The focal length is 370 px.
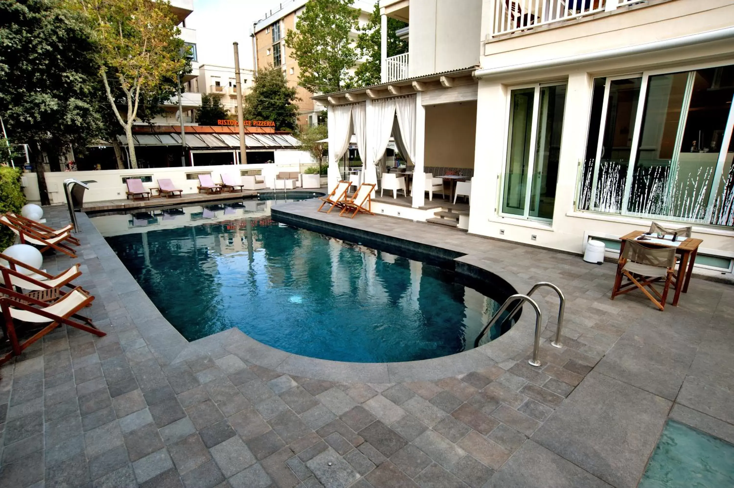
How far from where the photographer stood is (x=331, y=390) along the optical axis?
122 inches

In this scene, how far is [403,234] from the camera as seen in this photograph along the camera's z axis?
873 cm

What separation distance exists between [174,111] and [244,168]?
39.4 feet

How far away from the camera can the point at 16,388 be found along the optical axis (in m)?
3.12

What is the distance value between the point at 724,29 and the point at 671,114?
1226 millimetres

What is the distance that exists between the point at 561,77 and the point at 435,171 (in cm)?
718

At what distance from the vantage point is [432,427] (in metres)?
2.67

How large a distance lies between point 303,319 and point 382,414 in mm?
2869

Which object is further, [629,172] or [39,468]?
[629,172]

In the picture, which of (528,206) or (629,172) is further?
(528,206)

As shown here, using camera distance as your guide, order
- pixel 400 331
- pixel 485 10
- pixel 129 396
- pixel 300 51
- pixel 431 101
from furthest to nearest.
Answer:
pixel 300 51 → pixel 431 101 → pixel 485 10 → pixel 400 331 → pixel 129 396

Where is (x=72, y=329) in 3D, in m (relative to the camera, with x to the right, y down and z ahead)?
(-3.32, 0.96, 4.18)

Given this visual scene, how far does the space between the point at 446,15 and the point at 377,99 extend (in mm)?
3159

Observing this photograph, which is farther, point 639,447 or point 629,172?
point 629,172

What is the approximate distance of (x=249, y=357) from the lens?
357 cm

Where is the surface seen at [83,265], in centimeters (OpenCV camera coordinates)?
(-494, 37, 647)

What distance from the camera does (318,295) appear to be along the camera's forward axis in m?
6.34

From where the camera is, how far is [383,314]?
18.5ft

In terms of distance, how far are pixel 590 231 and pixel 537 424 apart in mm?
5130

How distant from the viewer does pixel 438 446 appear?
2.50 meters

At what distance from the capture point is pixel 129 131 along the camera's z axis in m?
16.9

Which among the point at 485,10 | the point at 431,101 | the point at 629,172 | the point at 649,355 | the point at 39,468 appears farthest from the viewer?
the point at 431,101

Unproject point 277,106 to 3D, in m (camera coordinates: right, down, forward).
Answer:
(-7.46, -11.45, 30.97)
